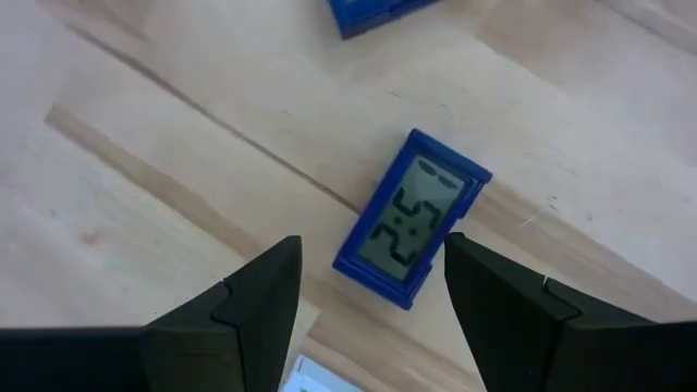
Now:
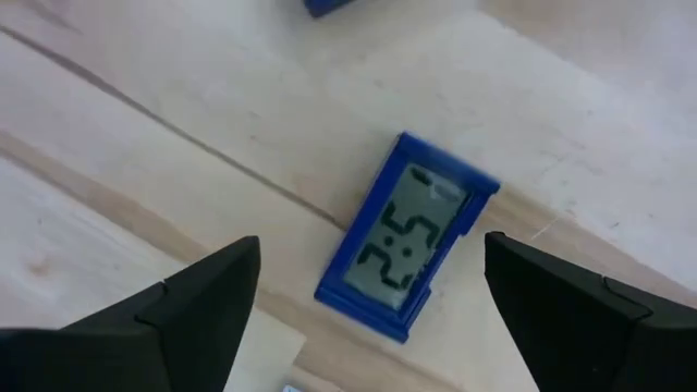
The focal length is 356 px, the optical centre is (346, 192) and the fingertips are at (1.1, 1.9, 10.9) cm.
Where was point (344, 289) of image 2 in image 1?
[358, 260]
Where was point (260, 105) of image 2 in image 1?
[293, 106]
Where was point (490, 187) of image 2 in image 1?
[483, 179]
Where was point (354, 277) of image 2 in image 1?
[367, 251]
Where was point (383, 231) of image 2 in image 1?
[393, 213]
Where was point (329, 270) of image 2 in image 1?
[345, 246]
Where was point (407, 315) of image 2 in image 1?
[411, 286]
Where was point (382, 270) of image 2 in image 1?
[391, 246]
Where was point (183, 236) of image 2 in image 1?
[218, 215]
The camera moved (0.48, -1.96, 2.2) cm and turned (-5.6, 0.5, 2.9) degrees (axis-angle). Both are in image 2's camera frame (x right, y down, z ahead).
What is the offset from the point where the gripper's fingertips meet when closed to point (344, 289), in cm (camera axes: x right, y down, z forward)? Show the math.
In image 1: (358, 260)
Lens distortion: small
Corrected for the turn = (358, 260) rotated by (5.6, -0.5, -2.9) degrees = (357, 224)
Disparity in y = 224 - 289 = -65 px
Pixels from centre = 224 - 192 = 32 px
Depth = (focal length · move down - pixels from centre · move ahead) / disparity = (356 · (-1.96) - 32 · 2.2) / (-65) = (-697.76 - 70.4) / (-65) = -768.16 / (-65) = 11.8 cm
Right of the camera = (x - centre x) · depth / focal length = (344 - 346) · 11.8 / 356 = -0.1 cm
Down from the camera = (y - centre y) · depth / focal length = (289 - 192) · 11.8 / 356 = 3.2 cm
From the fingertips = (right, down, depth) - fingertips = (-0.1, 3.2, 11.8) - (1.1, 1.9, 10.9) = (-1.2, 1.3, 0.9) cm
Between the fingers? maybe
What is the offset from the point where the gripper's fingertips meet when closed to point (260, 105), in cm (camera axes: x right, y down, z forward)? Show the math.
In image 1: (293, 106)
Lens distortion: small
Corrected for the turn = (293, 106) rotated by (5.6, -0.5, -2.9) degrees = (283, 71)
Disparity in y = 71 - 105 = -34 px
Pixels from centre = 71 - 192 = -121 px
Depth = (focal length · move down - pixels from centre · move ahead) / disparity = (356 · (-1.96) - (-121) · 2.2) / (-34) = (-697.76 - (-266.2)) / (-34) = -431.56 / (-34) = 12.7 cm
Right of the camera = (x - centre x) · depth / focal length = (260 - 346) · 12.7 / 356 = -3.1 cm
Down from the camera = (y - centre y) · depth / focal length = (105 - 192) · 12.7 / 356 = -3.1 cm
From the fingertips = (right, down, depth) - fingertips = (-3.1, -3.1, 12.7) - (1.1, 1.9, 10.9) = (-4.2, -5.0, 1.8) cm
Between the fingers? no
